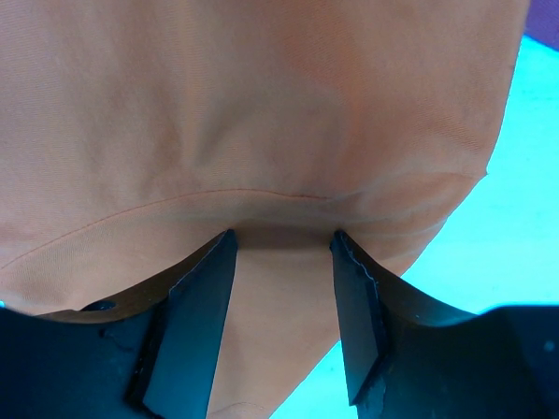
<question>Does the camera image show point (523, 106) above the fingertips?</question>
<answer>yes</answer>
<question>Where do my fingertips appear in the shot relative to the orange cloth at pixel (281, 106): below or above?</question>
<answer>below</answer>
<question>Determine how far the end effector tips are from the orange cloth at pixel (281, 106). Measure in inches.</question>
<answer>2.3 inches</answer>
